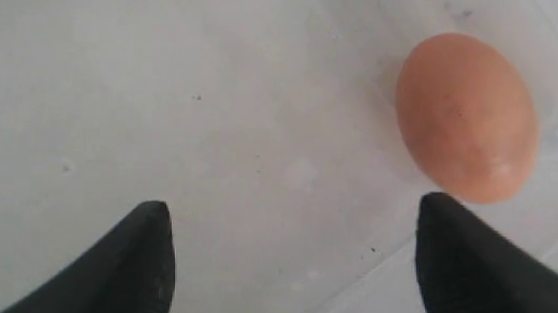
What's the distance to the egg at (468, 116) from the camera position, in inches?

approx. 6 in

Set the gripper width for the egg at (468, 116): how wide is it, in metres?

approx. 0.05 m

